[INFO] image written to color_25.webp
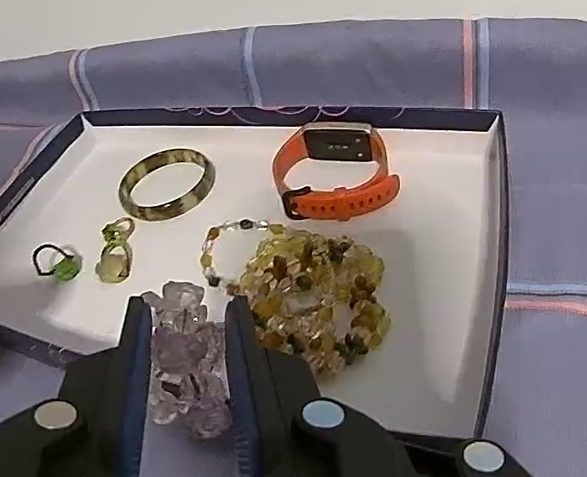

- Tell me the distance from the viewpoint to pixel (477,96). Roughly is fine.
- The distance between the camera and pixel (477,96) comes out to 346 mm.
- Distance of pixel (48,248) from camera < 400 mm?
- Yes
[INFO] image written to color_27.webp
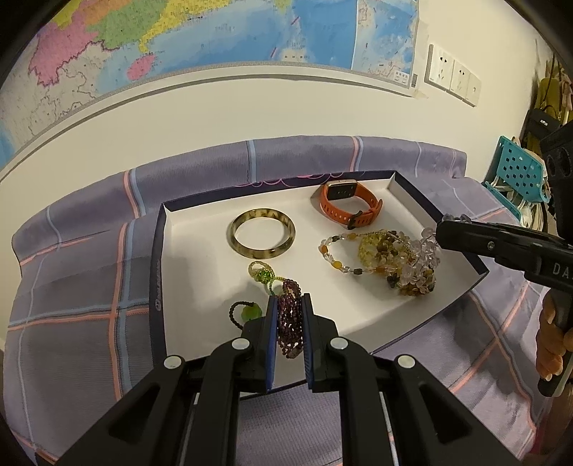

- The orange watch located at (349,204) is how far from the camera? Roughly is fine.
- The distance from the camera to the orange watch located at (349,204) is 251 mm.
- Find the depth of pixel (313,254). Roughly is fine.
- In this image, the depth of pixel (313,254) is roughly 199 mm.
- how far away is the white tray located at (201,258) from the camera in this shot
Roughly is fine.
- The estimated depth of the white tray located at (201,258) from the camera is 188 mm.
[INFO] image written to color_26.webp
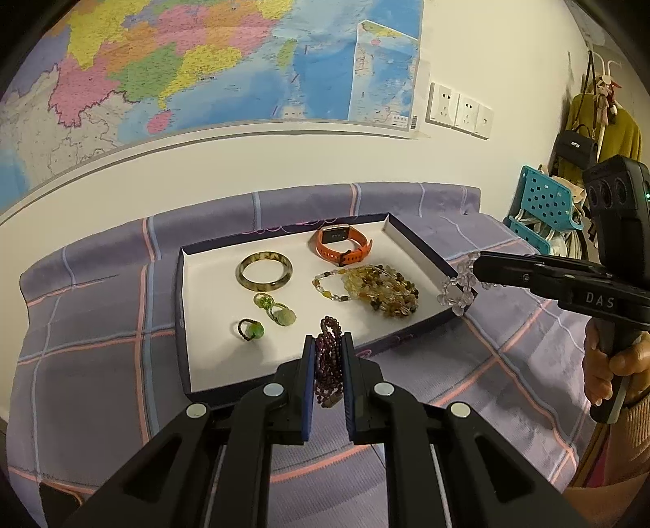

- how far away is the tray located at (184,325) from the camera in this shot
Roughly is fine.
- The range from the camera to the tray located at (184,325) is 195 mm.
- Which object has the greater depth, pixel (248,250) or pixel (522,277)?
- For pixel (248,250) versus pixel (522,277), the deeper object is pixel (248,250).
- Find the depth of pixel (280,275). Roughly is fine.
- In camera coordinates, pixel (280,275) has a depth of 280 mm.
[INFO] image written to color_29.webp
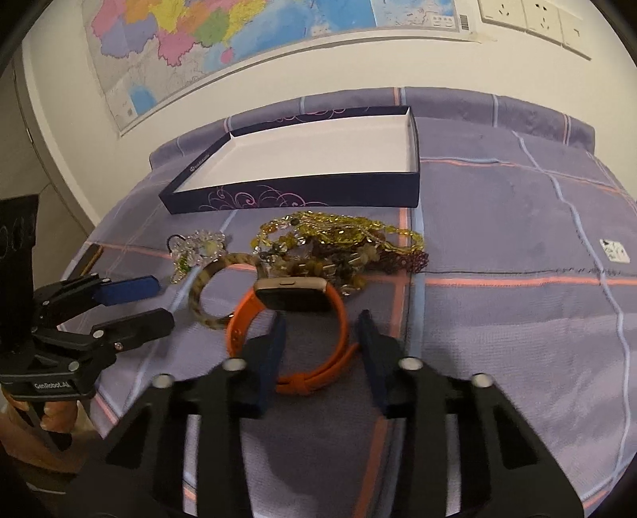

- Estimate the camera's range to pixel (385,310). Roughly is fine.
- The distance from the camera to pixel (385,310) is 130 mm.
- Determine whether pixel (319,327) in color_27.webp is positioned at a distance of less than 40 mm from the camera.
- No
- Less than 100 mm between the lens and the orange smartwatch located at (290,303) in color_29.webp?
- No
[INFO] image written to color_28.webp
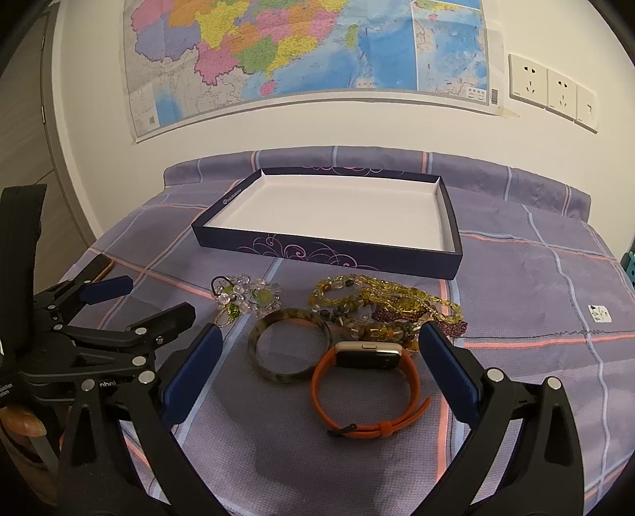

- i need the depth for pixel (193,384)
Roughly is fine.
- Pixel (193,384) has a depth from the camera of 74 mm.
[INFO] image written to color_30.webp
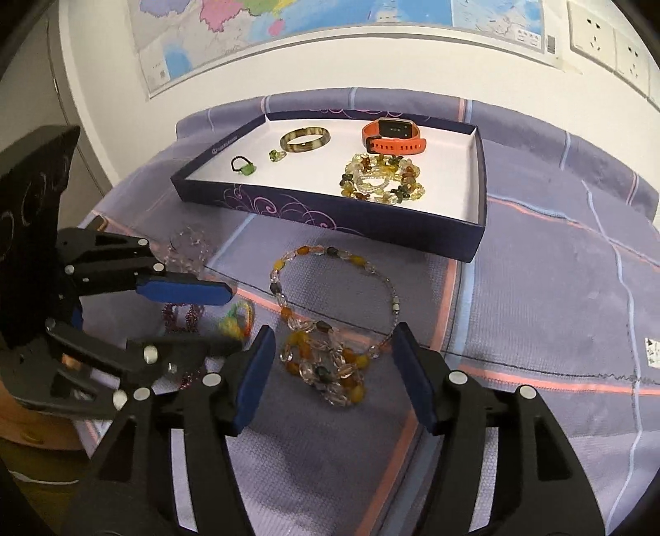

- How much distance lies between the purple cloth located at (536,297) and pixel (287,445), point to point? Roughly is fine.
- A string stretched from the purple cloth located at (536,297) to pixel (287,445) would measure 164 mm.
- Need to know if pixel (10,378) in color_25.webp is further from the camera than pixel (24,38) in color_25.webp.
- No
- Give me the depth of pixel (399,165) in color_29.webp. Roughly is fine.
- From the lens, pixel (399,165) in color_29.webp is about 225 mm away.
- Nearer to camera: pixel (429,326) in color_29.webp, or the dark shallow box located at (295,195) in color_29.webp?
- Between pixel (429,326) in color_29.webp and the dark shallow box located at (295,195) in color_29.webp, the lens is nearest to pixel (429,326) in color_29.webp.
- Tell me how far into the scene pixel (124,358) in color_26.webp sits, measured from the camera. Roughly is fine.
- The photo places pixel (124,358) in color_26.webp at a depth of 172 mm.
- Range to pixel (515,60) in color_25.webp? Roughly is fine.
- Pixel (515,60) in color_25.webp has a depth from the camera of 321 mm.
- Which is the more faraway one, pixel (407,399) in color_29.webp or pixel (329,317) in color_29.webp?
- Of pixel (407,399) in color_29.webp and pixel (329,317) in color_29.webp, the one with the larger depth is pixel (329,317) in color_29.webp.
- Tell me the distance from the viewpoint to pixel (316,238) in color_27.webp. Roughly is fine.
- Seen from the camera, pixel (316,238) in color_27.webp lies at a depth of 212 mm.
